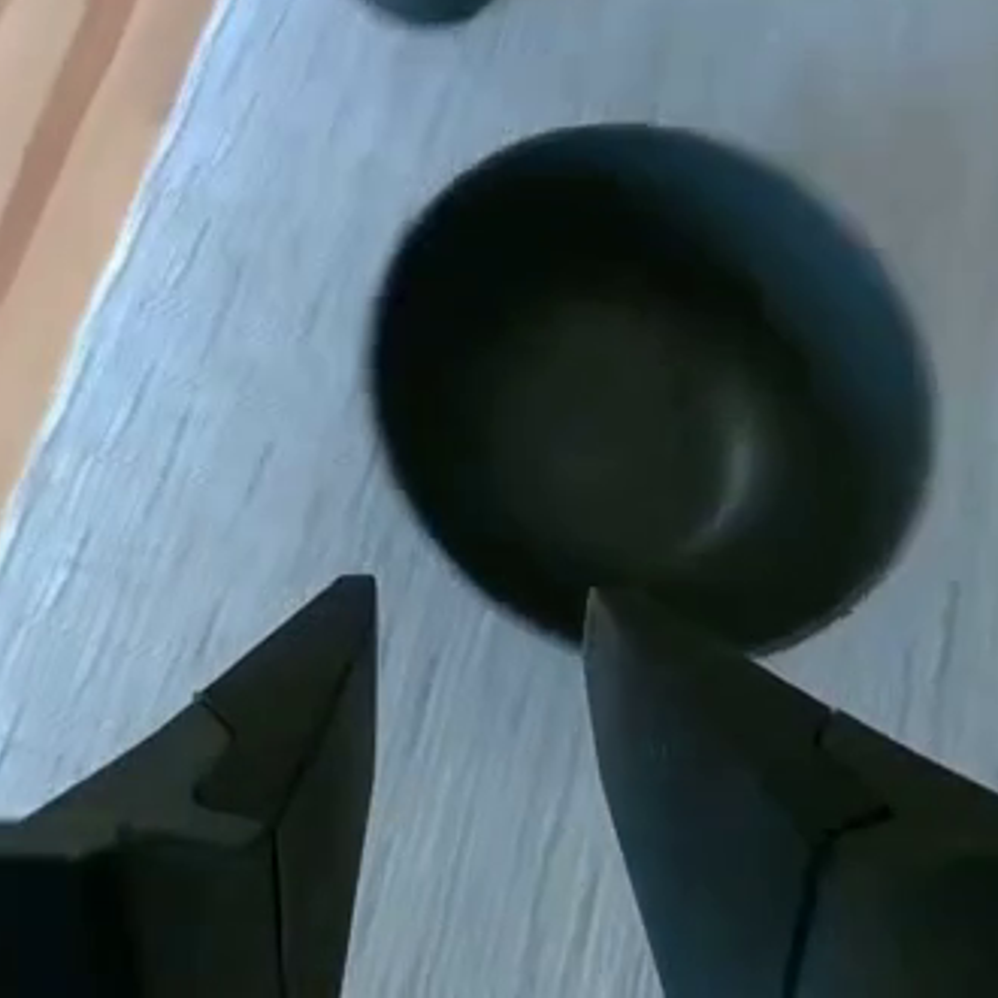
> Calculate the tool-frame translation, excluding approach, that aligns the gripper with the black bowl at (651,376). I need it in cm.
right: 6.7; down: 2.8
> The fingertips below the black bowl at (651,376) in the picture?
yes
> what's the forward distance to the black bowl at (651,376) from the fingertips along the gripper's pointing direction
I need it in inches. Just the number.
8.5
